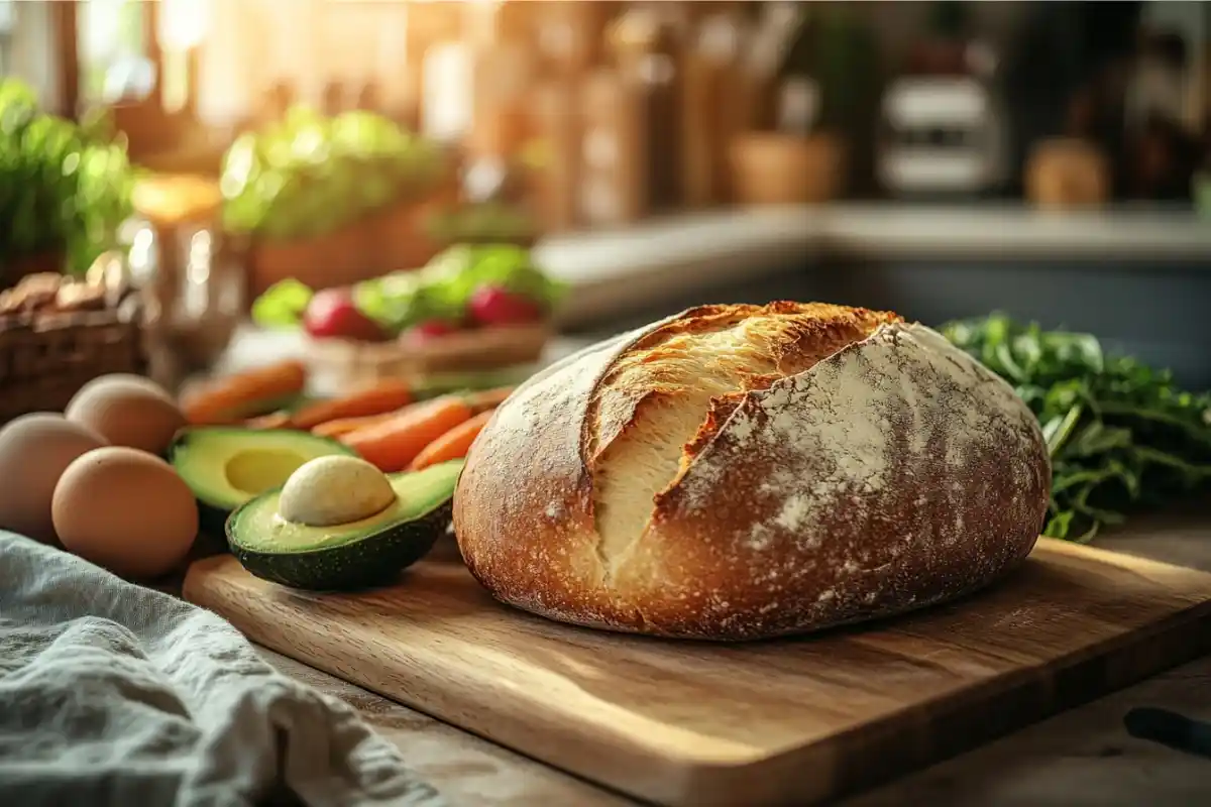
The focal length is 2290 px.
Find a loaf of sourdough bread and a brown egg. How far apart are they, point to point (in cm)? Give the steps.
Loaf of sourdough bread: at (755, 477), depth ≈ 86.6 cm
Brown egg: at (125, 511), depth ≈ 96.3 cm
Offset in the image plane ≈ 25.9 cm
Depth offset = 96.3 - 86.6 = 9.7 cm
Distance = sqrt(offset in the image plane^2 + depth offset^2) = sqrt(25.9^2 + 9.7^2) = 27.7 cm
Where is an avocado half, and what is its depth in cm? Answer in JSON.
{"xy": [350, 540], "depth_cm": 92.1}
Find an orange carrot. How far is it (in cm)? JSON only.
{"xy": [407, 432], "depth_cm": 108.8}
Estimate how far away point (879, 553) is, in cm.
87.3
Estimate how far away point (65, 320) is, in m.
1.177
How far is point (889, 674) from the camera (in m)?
0.841
